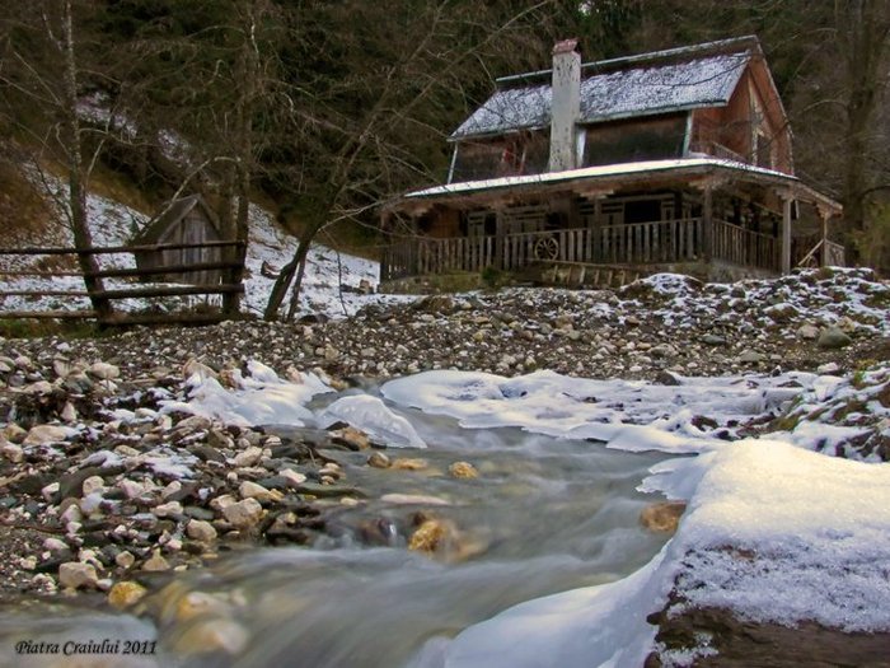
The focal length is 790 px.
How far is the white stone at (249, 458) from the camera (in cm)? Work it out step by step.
Endpoints: (235, 465), (262, 449)
Real span ≈ 21.2 cm
Span in the image = √((262 - 235)² + (465 - 449)²) = 31 px
Distance = focal length × real span / span in the image = 790 × 21.2 / 31 = 540.3 cm
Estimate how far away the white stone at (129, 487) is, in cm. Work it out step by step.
Endpoints: (125, 478), (140, 497)
Real span ≈ 13.8 cm
Span in the image = √((140 - 125)² + (497 - 478)²) = 24 px
Distance = focal length × real span / span in the image = 790 × 13.8 / 24 = 454.2 cm
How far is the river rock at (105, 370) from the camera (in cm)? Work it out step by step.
Endpoints: (88, 368), (120, 374)
Real span ≈ 29.4 cm
Span in the image = √((120 - 88)² + (374 - 368)²) = 33 px
Distance = focal length × real span / span in the image = 790 × 29.4 / 33 = 703.8 cm
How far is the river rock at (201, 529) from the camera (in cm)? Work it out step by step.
Endpoints: (186, 527), (217, 534)
Real span ≈ 17.4 cm
Span in the image = √((217 - 186)² + (534 - 527)²) = 32 px
Distance = focal length × real span / span in the image = 790 × 17.4 / 32 = 429.6 cm
